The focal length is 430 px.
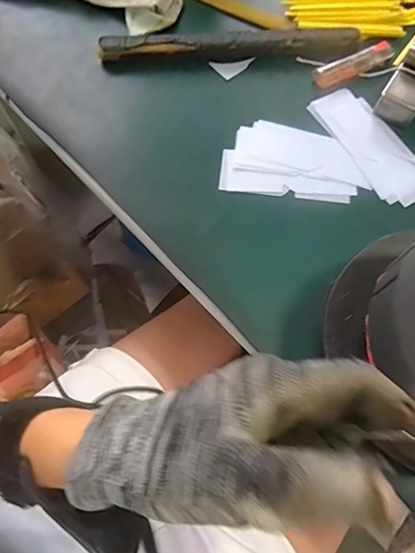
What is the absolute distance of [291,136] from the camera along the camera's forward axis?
0.416 meters

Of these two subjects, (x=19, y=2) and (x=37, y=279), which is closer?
(x=19, y=2)

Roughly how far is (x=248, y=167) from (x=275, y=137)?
42mm

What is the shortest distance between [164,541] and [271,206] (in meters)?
0.344

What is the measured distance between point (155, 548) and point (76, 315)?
26.43 inches

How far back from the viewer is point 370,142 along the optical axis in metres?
0.414

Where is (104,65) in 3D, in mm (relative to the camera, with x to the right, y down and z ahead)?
(-106, -218, 448)

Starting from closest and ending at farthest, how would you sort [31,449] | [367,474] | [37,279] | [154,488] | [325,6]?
1. [367,474]
2. [154,488]
3. [31,449]
4. [325,6]
5. [37,279]

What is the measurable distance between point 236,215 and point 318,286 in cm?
9.7

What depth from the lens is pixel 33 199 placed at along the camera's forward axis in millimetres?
742

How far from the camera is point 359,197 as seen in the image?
0.398 metres

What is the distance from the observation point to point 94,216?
1086 mm

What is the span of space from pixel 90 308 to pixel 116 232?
0.667ft

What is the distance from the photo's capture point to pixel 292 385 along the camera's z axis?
17.2 centimetres

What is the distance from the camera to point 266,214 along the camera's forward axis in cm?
39.5

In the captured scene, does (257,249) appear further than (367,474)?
Yes

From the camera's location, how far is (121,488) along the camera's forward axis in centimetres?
17.3

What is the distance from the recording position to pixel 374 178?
401mm

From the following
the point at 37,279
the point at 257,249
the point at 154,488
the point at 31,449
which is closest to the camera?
the point at 154,488

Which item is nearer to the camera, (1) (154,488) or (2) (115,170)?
(1) (154,488)

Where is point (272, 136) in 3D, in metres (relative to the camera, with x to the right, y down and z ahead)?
(0.062, -0.134, 0.415)

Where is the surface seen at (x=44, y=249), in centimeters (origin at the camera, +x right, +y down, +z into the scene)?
(-29.4, -4.9, 78.5)

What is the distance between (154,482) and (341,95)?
40.4 centimetres
